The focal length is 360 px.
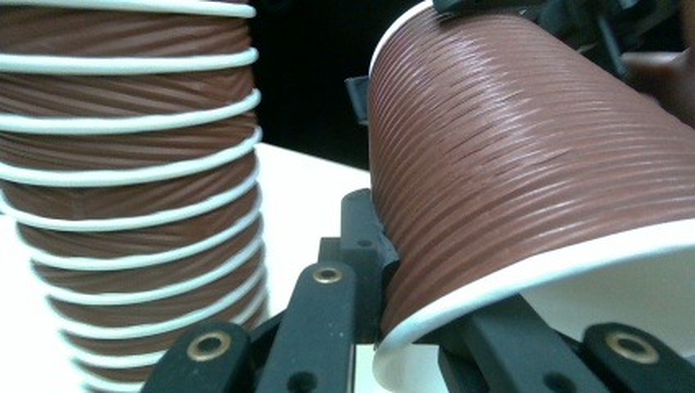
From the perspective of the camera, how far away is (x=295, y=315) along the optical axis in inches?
2.41

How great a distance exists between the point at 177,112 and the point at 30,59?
0.033 m

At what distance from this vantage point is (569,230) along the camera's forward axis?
0.193ft

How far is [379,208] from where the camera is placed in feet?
0.322

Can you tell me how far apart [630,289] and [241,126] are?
14.1 cm

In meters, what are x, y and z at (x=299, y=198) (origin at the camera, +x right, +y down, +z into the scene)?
(-0.064, 0.003, 0.473)

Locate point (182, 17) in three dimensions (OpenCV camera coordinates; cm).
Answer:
(-4.5, -4.9, 9.7)

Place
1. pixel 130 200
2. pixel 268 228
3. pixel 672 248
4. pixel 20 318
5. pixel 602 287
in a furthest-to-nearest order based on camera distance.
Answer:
pixel 268 228, pixel 20 318, pixel 602 287, pixel 130 200, pixel 672 248

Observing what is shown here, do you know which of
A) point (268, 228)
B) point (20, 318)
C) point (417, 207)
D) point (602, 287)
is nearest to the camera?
point (417, 207)

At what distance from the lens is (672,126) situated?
0.230 ft

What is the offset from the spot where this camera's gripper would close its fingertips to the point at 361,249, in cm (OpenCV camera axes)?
(-0.7, 0.4, -3.5)

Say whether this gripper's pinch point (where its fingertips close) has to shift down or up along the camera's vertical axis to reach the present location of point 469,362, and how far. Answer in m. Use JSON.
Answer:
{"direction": "down", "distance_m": 0.024}

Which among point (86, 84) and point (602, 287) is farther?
point (602, 287)

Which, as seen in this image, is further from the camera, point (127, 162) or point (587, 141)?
point (127, 162)

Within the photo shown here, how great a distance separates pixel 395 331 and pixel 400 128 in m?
0.053

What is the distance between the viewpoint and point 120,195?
0.101 meters

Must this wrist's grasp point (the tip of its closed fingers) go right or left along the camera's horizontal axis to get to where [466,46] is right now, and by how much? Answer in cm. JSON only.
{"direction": "right", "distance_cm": 2.4}

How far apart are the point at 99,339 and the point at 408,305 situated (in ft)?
0.378

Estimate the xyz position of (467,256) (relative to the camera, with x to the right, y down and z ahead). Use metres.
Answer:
(0.023, 0.011, 0.067)

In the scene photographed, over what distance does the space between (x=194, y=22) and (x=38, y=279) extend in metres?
0.100

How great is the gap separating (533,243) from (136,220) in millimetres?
103

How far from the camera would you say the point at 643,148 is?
0.065 meters

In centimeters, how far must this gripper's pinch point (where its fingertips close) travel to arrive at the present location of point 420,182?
3.2

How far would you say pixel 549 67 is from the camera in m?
0.086

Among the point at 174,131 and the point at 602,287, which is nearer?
the point at 174,131

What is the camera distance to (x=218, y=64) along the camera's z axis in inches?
4.22

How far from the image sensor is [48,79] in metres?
0.087
